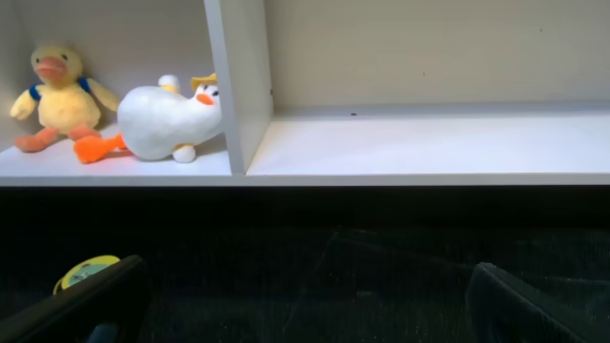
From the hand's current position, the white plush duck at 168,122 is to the left.
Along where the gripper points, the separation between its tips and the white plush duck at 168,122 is 9.4 inches.
